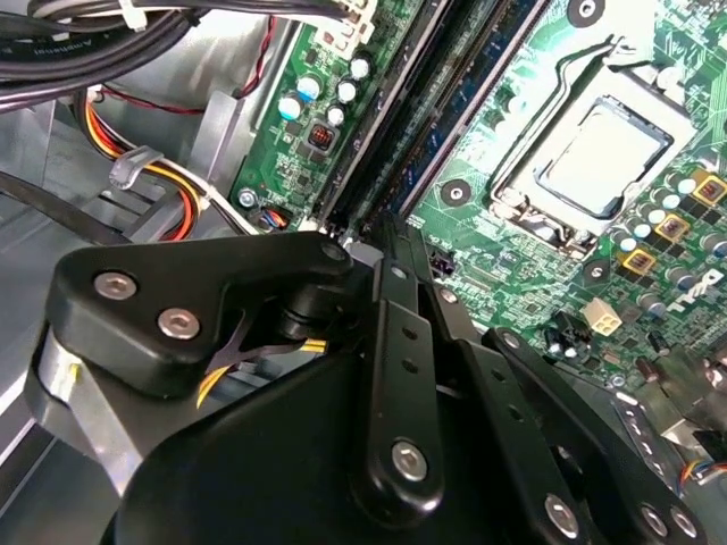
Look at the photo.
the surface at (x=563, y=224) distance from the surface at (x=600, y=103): 4.8 cm
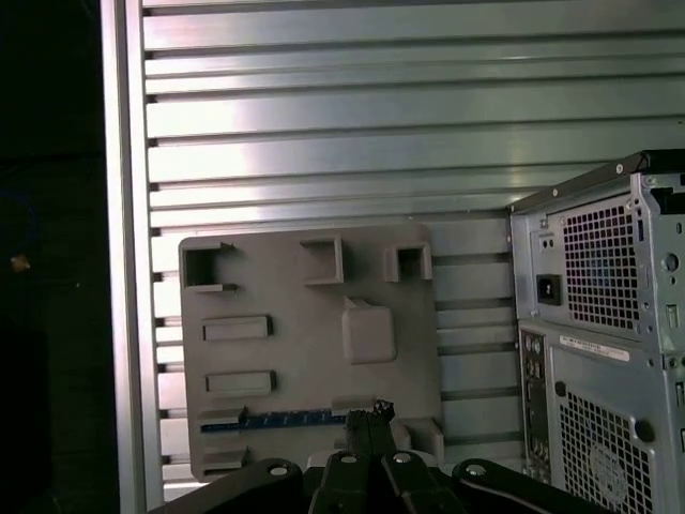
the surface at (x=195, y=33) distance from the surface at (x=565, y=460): 46.2 cm
